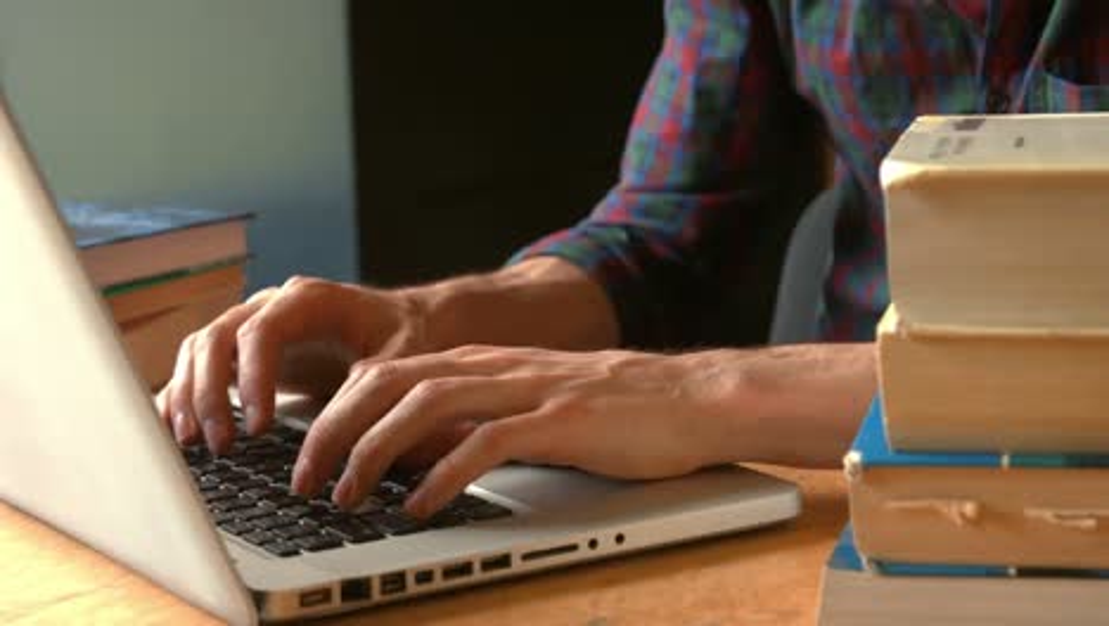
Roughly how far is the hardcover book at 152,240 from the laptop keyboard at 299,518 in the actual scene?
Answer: ~41.8 centimeters
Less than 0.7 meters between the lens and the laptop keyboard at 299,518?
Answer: Nope
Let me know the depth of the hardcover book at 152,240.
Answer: ~172.8 centimeters
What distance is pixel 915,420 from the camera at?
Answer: ~113.4 centimeters
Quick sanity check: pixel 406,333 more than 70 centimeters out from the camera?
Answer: Yep
